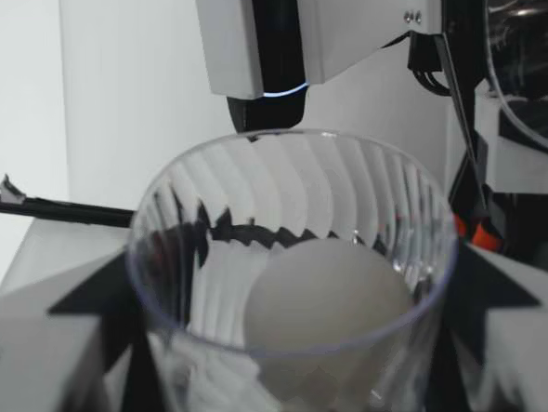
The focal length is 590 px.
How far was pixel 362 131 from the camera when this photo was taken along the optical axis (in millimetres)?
865

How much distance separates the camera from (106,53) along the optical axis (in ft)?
2.557

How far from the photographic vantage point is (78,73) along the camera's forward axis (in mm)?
786

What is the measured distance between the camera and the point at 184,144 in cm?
80.7

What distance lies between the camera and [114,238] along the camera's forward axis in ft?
2.635

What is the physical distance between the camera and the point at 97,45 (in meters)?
0.777

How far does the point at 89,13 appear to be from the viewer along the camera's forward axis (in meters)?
0.767

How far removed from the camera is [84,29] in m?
0.772

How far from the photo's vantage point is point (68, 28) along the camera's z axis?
0.772 m

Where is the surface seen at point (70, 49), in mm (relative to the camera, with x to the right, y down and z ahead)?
(-264, -203, 779)
